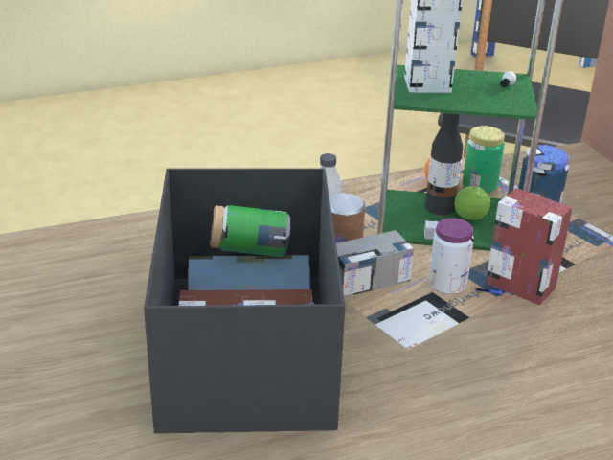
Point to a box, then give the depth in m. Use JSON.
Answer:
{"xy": [528, 245], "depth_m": 1.556}

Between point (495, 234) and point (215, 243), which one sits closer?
point (215, 243)

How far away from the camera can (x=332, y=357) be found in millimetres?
1252

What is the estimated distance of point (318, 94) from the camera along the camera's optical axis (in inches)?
156.38

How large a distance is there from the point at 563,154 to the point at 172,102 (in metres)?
2.366

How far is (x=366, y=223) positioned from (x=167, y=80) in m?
2.444

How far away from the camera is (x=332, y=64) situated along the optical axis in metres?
4.264

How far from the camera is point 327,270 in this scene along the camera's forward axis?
56.89 inches

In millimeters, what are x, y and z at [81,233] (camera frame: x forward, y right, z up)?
(1749, -423, -6)

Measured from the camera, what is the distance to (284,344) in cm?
123.5

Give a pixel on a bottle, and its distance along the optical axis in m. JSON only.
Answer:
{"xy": [444, 167], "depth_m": 1.772}

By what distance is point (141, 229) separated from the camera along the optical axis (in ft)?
5.794

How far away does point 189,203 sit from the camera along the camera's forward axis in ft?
5.072

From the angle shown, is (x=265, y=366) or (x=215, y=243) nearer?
(x=265, y=366)

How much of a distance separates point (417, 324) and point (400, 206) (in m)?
0.374

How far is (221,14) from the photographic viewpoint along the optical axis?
3.995 m

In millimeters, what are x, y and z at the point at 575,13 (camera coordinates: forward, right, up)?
(2795, 809, 651)

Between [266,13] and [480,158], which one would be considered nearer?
[480,158]

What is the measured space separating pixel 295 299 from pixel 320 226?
6.88 inches
